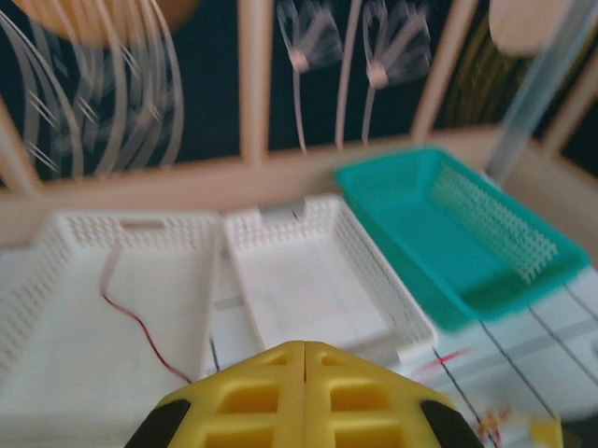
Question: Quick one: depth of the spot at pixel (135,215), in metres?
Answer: ~0.568 metres.

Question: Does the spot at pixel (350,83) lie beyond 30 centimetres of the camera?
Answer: Yes.

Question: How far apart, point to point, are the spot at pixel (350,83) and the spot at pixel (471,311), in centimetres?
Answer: ~40.1 centimetres.

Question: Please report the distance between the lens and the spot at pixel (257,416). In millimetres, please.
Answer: ~60 millimetres.

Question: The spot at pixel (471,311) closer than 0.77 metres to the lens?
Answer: Yes.

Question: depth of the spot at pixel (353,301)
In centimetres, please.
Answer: ~57.7 centimetres.

